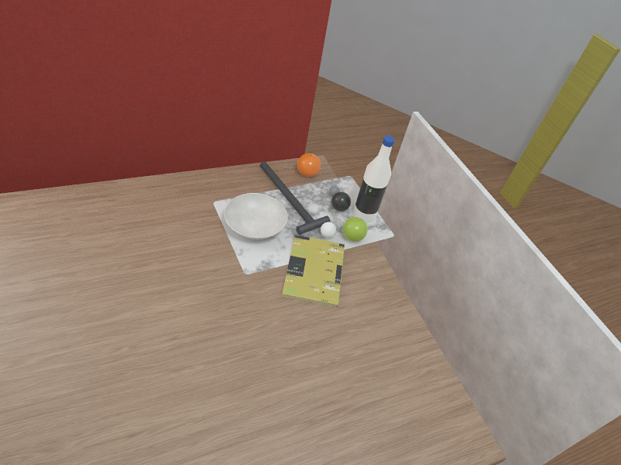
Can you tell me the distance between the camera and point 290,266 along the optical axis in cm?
132.2

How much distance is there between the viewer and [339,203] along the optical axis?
1.480 metres

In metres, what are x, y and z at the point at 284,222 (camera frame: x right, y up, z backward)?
(-0.078, 0.029, -1.405)

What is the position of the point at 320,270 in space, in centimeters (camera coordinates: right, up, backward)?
(2.7, -10.8, -132.8)

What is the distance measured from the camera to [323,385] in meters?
1.109

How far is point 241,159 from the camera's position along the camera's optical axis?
182.1 centimetres

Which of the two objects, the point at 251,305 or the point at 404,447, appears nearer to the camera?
the point at 404,447

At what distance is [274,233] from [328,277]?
0.660 feet

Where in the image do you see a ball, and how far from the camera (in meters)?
[341,201], 1.479 meters

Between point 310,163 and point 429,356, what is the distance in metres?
0.724

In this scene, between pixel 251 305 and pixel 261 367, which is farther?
pixel 251 305

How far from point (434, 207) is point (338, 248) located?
508 mm

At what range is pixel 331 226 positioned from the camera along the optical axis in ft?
4.616

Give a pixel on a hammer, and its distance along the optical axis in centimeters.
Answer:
(295,203), 148.5 centimeters

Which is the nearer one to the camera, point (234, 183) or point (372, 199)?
point (372, 199)

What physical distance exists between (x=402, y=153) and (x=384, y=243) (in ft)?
1.446

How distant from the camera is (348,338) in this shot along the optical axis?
3.960ft

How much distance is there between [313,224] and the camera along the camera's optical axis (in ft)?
4.700

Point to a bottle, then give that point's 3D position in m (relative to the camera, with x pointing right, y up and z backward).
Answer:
(374, 184), at (0.189, 0.143, -1.388)

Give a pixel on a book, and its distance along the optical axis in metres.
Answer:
(314, 271), 1.323 metres

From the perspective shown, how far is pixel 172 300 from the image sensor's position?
120.6 centimetres
